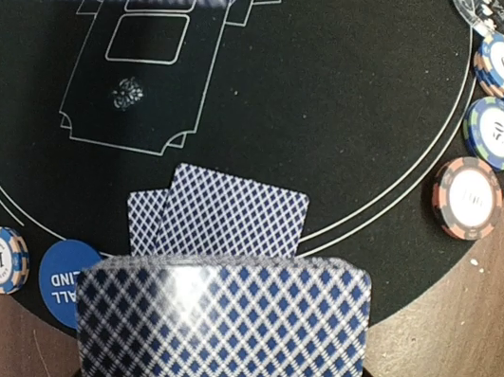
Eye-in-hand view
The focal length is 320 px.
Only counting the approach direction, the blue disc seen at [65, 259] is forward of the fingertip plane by 5.9 cm.
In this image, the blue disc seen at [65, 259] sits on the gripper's left.
